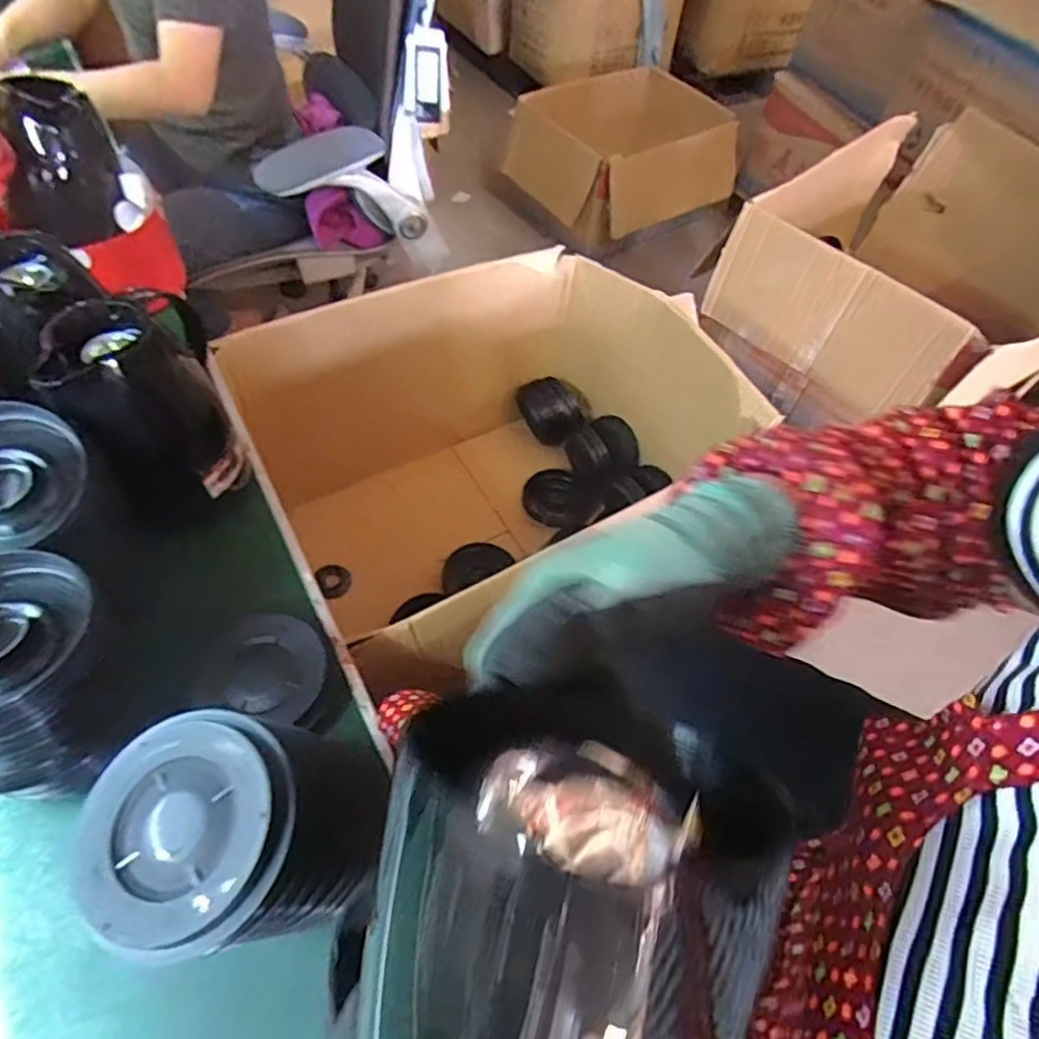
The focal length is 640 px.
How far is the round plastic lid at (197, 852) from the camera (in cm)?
34.2
